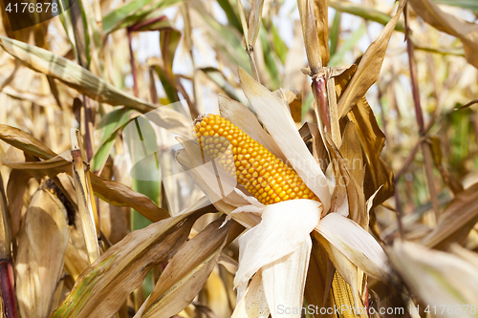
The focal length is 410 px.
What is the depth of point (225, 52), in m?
0.797
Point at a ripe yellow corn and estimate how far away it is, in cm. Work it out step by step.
Position in the image: (249, 161)
Endpoints: (195, 120), (318, 200)
Size in the image = √((318 - 195)² + (200 - 120)²) = 147 px
True size ≈ 13.9 cm
Depth = focal length × true size / size in the image = 410 × 13.9 / 147 = 38.8 cm
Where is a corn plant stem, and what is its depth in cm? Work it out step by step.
Position in the image: (421, 122)
Endpoints: (405, 13), (436, 218)
Size in the image = √((436 - 405)² + (218 - 13)²) = 207 px
True size ≈ 35.3 cm
Depth = focal length × true size / size in the image = 410 × 35.3 / 207 = 69.9 cm
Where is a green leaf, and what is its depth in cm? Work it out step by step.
Position in the image: (110, 134)
Endpoints: (92, 170), (124, 108)
Size in the image = √((124 - 92)² + (170 - 108)²) = 70 px
True size ≈ 10.1 cm
Depth = focal length × true size / size in the image = 410 × 10.1 / 70 = 59.2 cm
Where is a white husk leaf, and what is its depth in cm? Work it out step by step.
Position in the image: (286, 135)
Endpoints: (240, 68), (328, 209)
Size in the image = √((328 - 240)² + (209 - 68)²) = 166 px
True size ≈ 15.9 cm
Depth = focal length × true size / size in the image = 410 × 15.9 / 166 = 39.3 cm
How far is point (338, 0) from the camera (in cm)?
73.7
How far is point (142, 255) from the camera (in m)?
0.416
